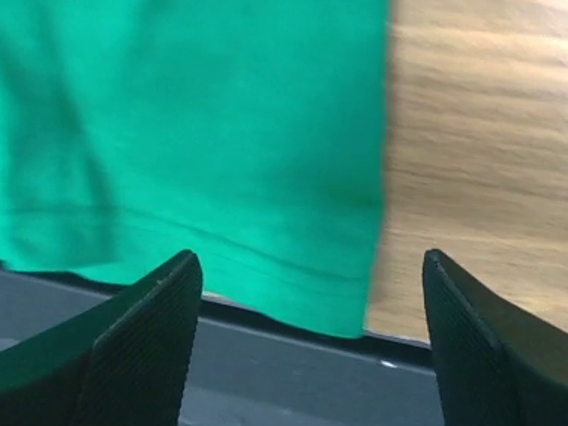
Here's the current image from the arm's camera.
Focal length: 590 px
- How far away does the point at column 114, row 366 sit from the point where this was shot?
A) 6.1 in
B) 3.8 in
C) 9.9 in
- B
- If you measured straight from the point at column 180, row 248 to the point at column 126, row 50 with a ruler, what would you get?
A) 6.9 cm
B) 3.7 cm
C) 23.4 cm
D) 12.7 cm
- A
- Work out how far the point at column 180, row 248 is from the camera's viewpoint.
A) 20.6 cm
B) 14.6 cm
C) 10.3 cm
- A
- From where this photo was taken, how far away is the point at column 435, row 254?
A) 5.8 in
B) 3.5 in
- A
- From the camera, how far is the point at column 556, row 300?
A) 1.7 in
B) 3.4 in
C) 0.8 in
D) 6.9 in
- D
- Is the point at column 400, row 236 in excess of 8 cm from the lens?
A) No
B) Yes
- B
